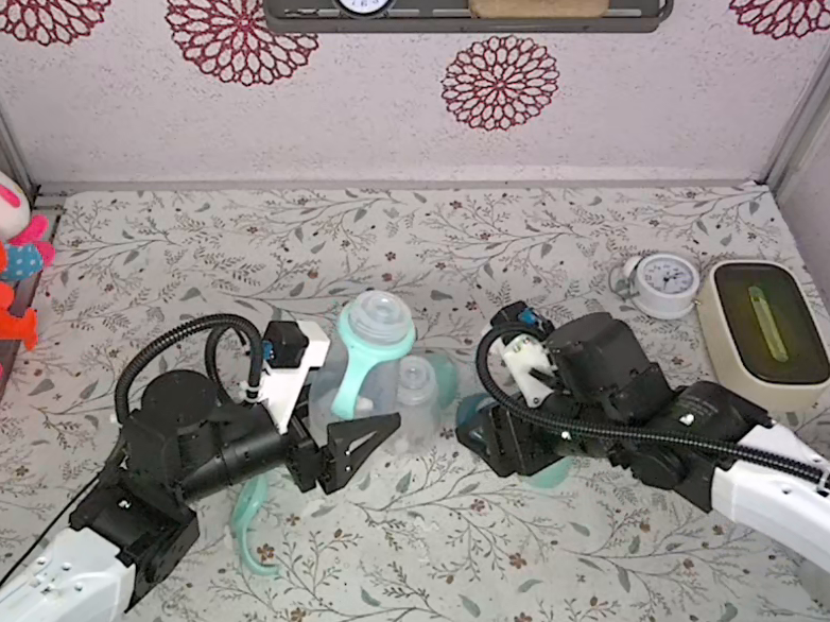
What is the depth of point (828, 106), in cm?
112.7
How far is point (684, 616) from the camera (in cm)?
83.8
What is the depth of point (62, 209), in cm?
122.5
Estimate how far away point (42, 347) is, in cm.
105.8
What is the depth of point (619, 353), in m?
0.61
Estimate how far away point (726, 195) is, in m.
1.24
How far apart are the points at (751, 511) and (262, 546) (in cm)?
53.4
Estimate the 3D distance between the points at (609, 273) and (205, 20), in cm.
65.8
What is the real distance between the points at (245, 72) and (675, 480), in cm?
80.7
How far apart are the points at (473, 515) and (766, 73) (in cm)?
75.6
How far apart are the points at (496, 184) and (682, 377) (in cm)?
42.2
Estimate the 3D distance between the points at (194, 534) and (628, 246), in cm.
78.8
